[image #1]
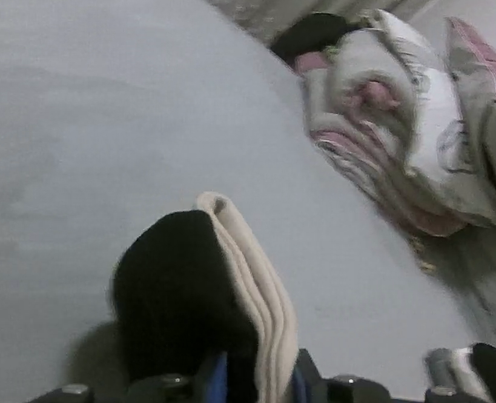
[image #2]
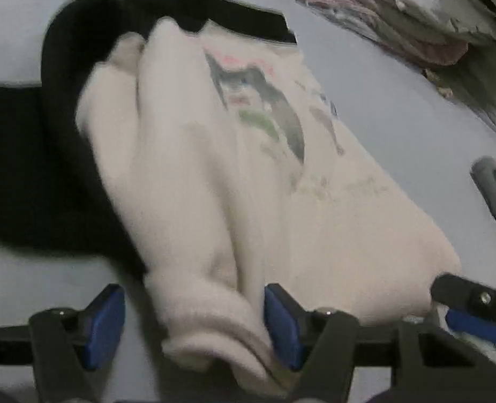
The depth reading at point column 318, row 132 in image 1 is 1072mm.
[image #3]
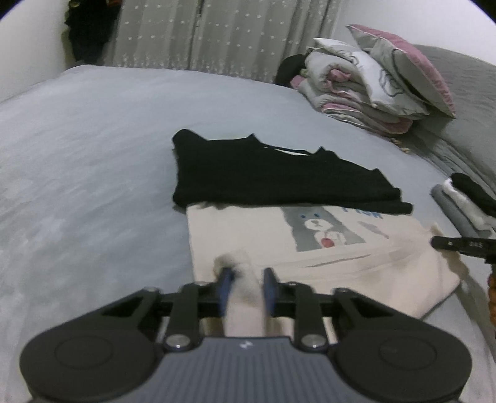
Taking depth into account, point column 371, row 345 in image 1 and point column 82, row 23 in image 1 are 571mm apart.
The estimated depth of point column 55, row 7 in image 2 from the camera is 331mm.
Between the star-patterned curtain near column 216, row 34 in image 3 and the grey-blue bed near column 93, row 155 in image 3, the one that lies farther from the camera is the star-patterned curtain.
